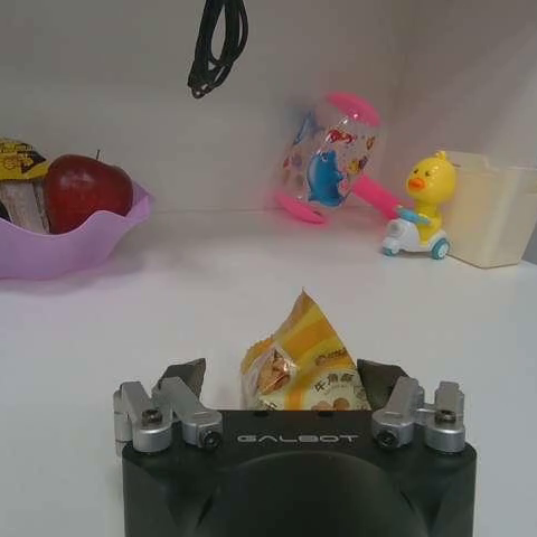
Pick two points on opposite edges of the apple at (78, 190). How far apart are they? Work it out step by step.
Real span ≈ 7.3 cm
Edges: (43, 198), (130, 179)
Apparent span = sqrt((130 - 43)^2 + (198 - 179)^2) = 89 px
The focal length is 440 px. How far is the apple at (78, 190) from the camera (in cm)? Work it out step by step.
Depth = focal length * real span / apparent span = 440 * 7.3 / 89 = 36.1 cm
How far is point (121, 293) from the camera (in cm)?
33.5
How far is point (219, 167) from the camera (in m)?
0.571
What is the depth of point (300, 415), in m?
0.138
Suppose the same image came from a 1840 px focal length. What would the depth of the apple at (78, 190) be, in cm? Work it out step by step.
Depth = focal length * real span / apparent span = 1840 * 7.3 / 89 = 150.9 cm
